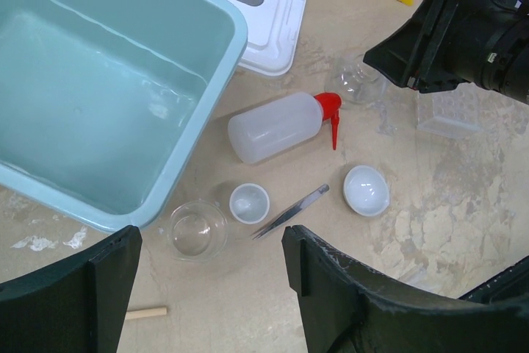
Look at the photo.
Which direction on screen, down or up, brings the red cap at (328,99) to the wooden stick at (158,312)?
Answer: down
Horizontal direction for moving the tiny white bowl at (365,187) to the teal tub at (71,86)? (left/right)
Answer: left
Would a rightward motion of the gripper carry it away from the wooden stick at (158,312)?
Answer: Yep.
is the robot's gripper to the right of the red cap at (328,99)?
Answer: Nope.
